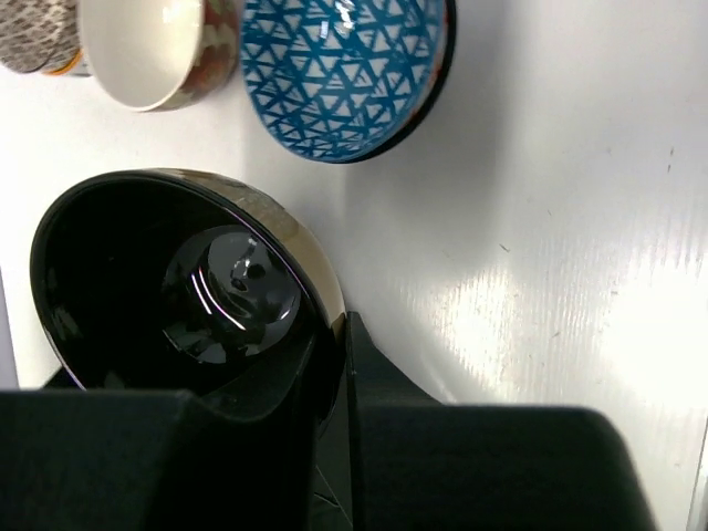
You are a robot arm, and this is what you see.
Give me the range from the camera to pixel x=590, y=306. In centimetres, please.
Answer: About 24.0 centimetres
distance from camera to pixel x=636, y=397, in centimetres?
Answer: About 23.7 centimetres
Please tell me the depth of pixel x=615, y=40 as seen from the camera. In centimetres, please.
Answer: About 21.3 centimetres
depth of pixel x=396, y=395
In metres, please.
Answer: About 0.078 metres
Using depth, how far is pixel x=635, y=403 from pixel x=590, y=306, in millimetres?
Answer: About 59 millimetres
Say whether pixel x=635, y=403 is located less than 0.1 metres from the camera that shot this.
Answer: No
